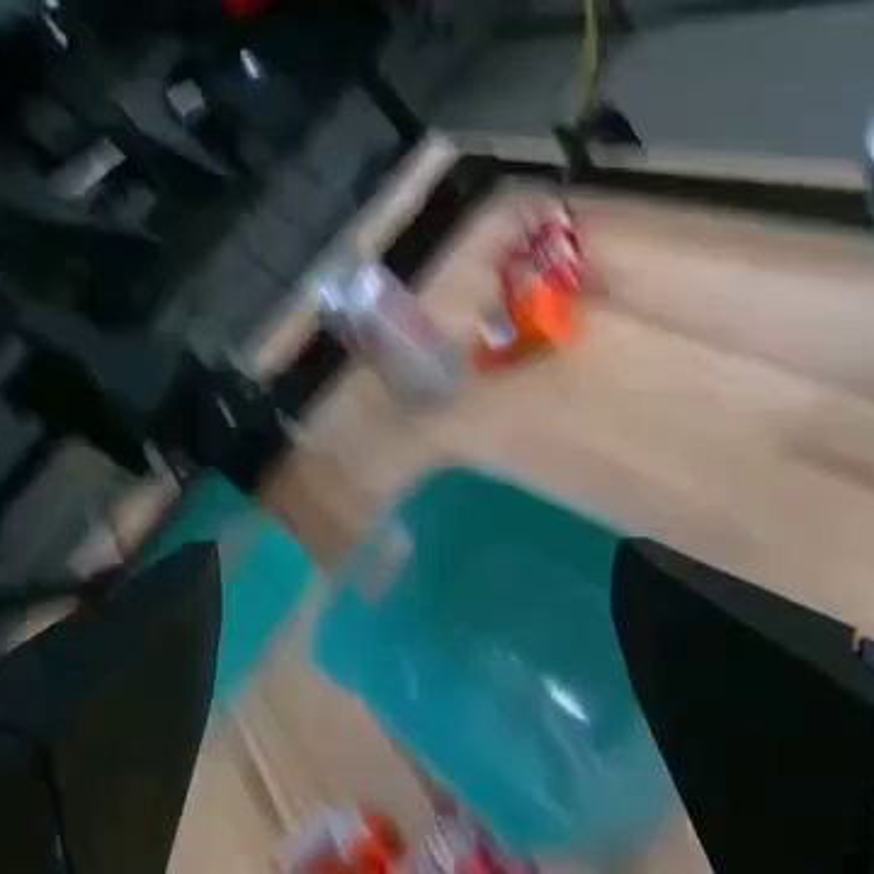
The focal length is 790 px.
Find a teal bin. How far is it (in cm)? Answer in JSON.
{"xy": [464, 627], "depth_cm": 48.5}
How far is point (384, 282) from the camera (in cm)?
58.0
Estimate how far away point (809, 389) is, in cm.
42.4
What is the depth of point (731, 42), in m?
2.10
